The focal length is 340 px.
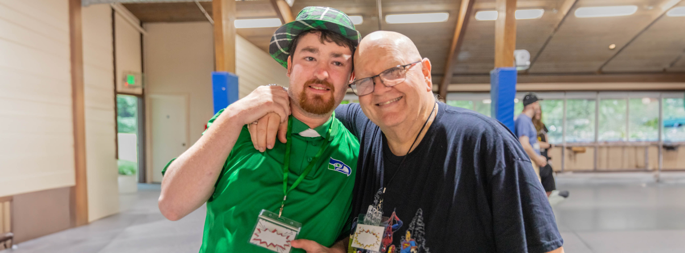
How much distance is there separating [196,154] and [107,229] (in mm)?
4688

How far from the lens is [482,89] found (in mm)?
11008

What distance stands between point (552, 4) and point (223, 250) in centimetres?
859

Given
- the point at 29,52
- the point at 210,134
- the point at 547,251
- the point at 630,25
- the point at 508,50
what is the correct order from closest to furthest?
the point at 547,251 → the point at 210,134 → the point at 29,52 → the point at 508,50 → the point at 630,25

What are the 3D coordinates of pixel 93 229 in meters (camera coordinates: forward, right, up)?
(4.62, -3.40, -1.41)

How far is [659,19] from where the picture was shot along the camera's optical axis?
7746 millimetres

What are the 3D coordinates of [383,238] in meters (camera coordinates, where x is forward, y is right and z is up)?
(1.08, 0.13, -0.36)

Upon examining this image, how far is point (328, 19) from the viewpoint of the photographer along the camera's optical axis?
1.14 meters

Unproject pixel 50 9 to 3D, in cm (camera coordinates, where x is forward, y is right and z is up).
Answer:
(425, -367, 148)

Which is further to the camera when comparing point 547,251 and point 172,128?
point 172,128

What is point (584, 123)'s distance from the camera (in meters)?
10.8

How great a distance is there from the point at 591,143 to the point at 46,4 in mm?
13388

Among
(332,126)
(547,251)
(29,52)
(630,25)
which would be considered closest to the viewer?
(547,251)

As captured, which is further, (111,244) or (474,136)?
(111,244)

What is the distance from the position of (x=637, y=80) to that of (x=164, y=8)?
44.3 feet

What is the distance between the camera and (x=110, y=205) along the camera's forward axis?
214 inches

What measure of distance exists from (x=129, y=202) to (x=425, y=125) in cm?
670

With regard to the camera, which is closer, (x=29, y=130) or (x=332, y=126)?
(x=332, y=126)

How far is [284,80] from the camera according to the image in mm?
10297

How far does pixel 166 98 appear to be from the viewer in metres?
8.52

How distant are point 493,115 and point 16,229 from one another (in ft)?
21.1

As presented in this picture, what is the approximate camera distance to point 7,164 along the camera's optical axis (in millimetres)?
3797

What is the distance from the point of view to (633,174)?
9.98m
